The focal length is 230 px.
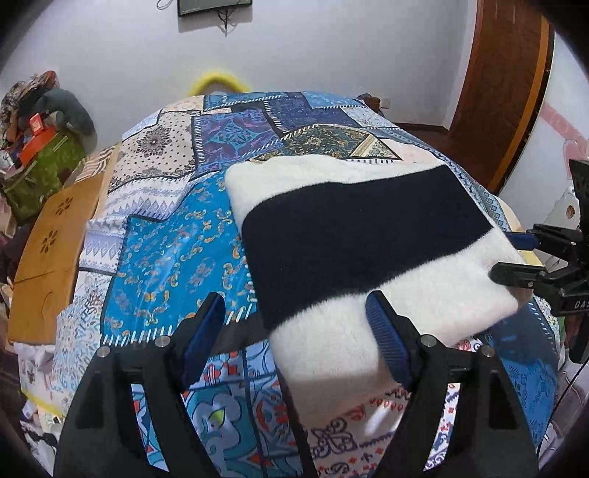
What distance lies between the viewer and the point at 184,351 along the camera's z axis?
6.5 centimetres

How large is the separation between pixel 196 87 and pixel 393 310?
1.47 m

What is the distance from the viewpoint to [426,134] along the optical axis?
177.8 cm

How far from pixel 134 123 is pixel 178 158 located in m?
1.09

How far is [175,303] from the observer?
0.21m

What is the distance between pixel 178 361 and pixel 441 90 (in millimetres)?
2488

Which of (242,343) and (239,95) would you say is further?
(239,95)

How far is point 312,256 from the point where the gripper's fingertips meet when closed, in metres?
0.03

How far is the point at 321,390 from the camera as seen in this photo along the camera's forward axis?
0.303ft

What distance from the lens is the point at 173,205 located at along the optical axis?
0.39m

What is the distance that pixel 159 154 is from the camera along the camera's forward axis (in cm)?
45.5

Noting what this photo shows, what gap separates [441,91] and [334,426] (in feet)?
8.15

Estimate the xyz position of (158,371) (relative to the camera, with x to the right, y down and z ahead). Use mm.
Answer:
(-43, 42, 52)

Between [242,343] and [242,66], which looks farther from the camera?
[242,66]

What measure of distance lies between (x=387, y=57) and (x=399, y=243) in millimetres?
1804

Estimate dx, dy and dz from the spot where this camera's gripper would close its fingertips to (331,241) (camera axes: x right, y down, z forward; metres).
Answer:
(0.024, -0.032, 0.016)

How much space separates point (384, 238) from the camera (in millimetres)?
148

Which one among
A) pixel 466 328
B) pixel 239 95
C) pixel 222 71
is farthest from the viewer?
pixel 222 71

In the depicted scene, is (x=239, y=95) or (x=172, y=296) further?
(x=239, y=95)

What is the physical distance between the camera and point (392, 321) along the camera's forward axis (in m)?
0.08

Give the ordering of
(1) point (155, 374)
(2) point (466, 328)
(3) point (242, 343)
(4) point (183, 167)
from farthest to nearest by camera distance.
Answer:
(4) point (183, 167)
(3) point (242, 343)
(2) point (466, 328)
(1) point (155, 374)

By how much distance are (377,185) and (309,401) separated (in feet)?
0.57

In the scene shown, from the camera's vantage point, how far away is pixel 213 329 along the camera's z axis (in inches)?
3.61

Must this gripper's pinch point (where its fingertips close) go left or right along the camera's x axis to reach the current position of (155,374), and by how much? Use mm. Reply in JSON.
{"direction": "left", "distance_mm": 43}

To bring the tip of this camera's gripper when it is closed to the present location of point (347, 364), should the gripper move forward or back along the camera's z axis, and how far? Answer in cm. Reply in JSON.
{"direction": "back", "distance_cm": 3.8}

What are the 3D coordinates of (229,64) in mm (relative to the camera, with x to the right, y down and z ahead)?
(-391, -1018, 1008)

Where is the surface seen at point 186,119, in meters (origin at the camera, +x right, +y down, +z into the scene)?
(-0.291, -0.314, 0.495)
